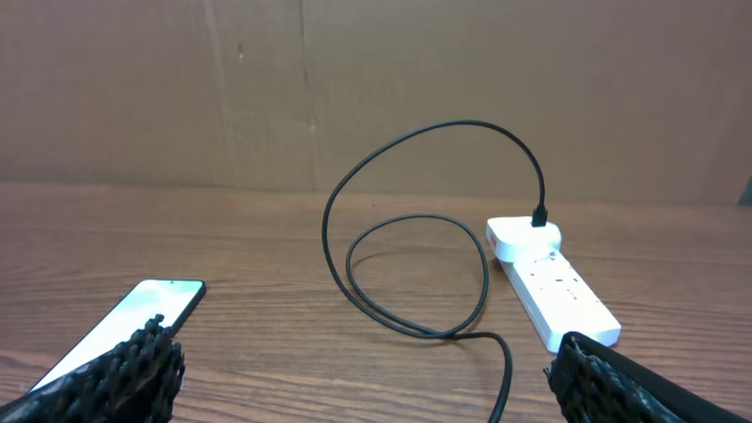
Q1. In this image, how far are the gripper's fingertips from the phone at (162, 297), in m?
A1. approx. 0.365 m

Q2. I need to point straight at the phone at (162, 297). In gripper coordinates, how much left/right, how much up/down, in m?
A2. left 0.215 m, down 0.171 m

